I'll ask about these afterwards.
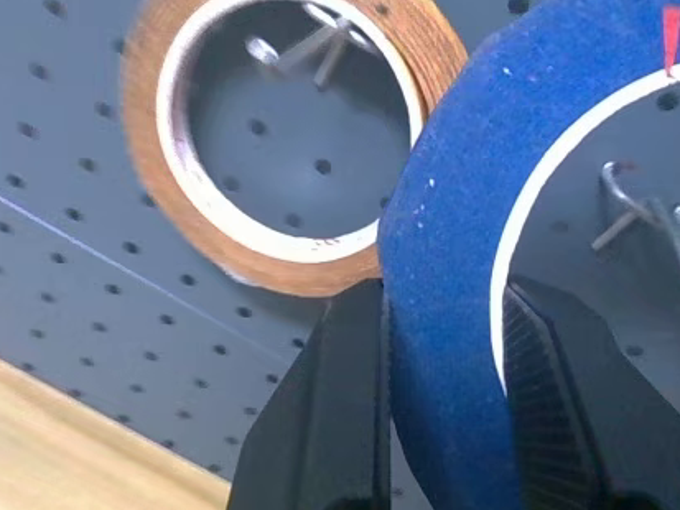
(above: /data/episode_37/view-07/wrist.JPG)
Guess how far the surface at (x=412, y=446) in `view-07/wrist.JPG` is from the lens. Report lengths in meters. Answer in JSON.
{"value_m": 0.094}
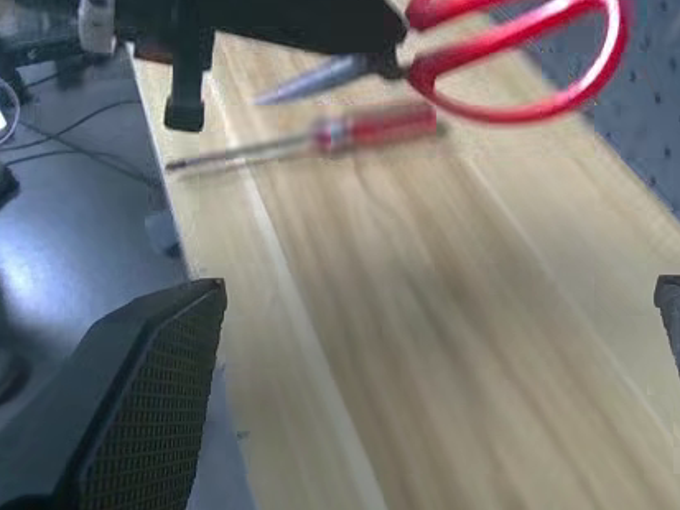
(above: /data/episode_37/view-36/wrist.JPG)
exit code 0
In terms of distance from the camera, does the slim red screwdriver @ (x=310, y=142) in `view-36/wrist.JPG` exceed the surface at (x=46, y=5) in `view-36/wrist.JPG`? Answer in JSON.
{"value": true}
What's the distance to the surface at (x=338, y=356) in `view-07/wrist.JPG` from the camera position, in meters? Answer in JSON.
{"value_m": 0.075}
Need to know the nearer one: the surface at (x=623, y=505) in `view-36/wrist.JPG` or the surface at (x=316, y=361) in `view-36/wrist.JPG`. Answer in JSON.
{"value": "surface at (x=623, y=505) in `view-36/wrist.JPG`"}
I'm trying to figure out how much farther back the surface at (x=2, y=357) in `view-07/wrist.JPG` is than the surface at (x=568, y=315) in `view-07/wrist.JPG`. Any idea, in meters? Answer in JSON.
{"value_m": 0.230}
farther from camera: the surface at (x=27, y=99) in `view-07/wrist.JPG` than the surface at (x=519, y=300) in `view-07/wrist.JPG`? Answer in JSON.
{"value": true}
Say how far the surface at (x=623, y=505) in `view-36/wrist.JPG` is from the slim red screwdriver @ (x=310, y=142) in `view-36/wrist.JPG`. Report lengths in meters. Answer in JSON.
{"value_m": 0.294}
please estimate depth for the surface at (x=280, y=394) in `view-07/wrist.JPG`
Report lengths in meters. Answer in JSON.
{"value_m": 0.073}
